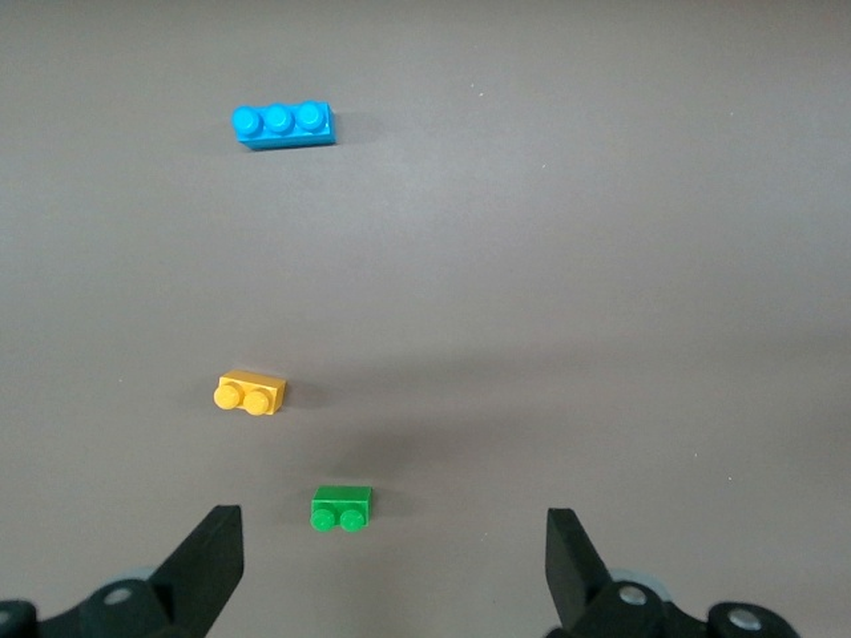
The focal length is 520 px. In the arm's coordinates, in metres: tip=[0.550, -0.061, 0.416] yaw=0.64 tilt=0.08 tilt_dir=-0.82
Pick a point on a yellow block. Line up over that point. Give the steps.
Yellow block: pixel (250, 392)
Going straight down, the gripper lands at: (417, 318)
Gap right in the picture ≈ -0.176 m
Gap up in the picture ≈ -0.066 m
Picture right, in the arm's axes = (cos(yaw), sin(yaw)) = (cos(0.64), sin(0.64)) = (0.802, 0.597)
Picture up, in the arm's axes = (-sin(yaw), cos(yaw)) = (-0.597, 0.802)
Move = gap right * picture right + gap up * picture up = -0.176 * (0.802, 0.597) + (-0.066) * (-0.597, 0.802) = (-0.102, -0.158) m
New position = tip + move = (0.550, -0.061) + (-0.102, -0.158) = (0.448, -0.219) m
Length of the move = sqrt((-0.102)^2 + (-0.158)^2) = 0.188 m
Lined up to begin with (within 0.02 m)? 0.188 >= 0.02, so no
